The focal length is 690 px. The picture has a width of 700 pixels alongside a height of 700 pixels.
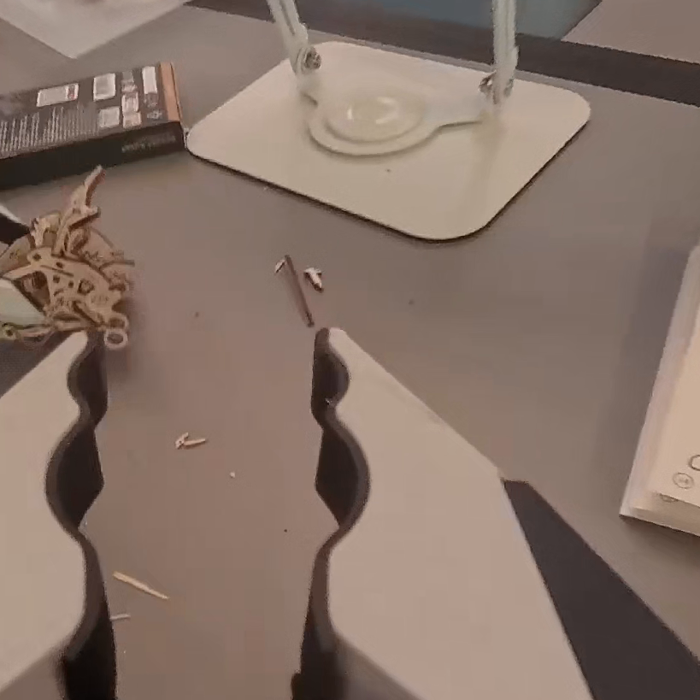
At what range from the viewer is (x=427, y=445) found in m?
0.10

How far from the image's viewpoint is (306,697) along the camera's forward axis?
0.23m

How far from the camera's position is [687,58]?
1.686 ft

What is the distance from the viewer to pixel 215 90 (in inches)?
21.28

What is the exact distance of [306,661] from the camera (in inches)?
3.07

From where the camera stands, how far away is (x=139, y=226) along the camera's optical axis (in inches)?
16.83

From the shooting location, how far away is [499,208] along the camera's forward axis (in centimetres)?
41.4

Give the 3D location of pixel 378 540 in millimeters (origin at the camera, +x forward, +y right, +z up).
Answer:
(84, 2, -23)

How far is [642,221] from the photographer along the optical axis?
407 mm

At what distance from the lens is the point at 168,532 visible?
28.1 cm
